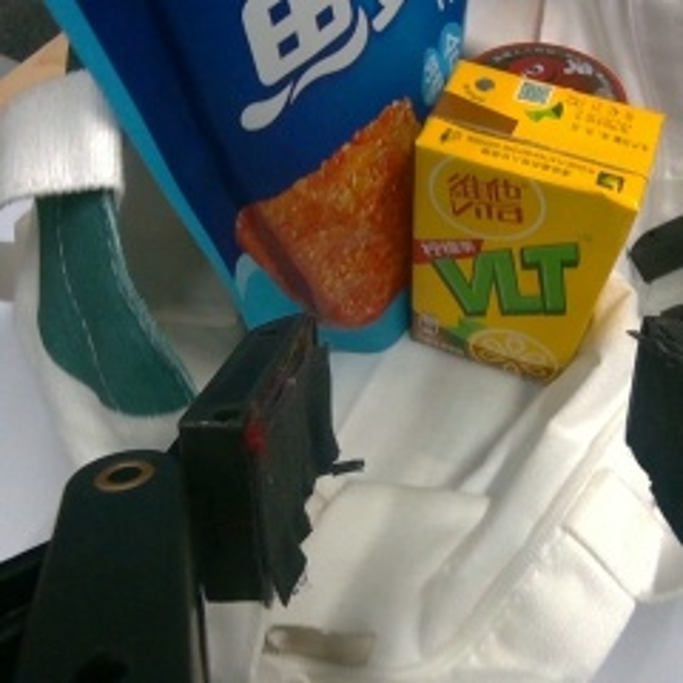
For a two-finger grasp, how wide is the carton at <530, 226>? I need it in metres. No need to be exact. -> 0.06 m
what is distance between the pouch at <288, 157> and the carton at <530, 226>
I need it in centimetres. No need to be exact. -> 7 cm
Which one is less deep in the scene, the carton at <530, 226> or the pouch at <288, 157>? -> The pouch
